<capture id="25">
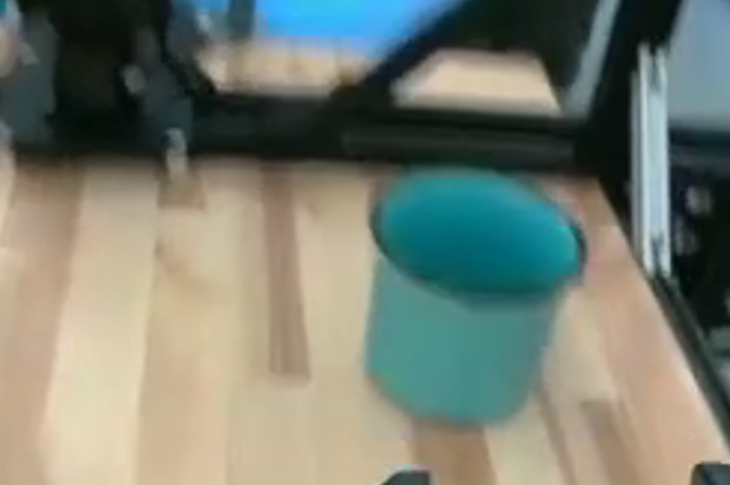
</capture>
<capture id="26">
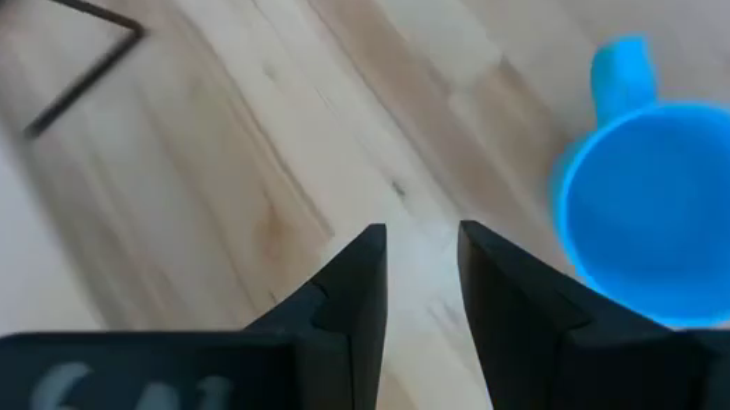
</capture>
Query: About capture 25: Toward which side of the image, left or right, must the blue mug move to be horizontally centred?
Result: left
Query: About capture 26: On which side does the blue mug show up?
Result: right
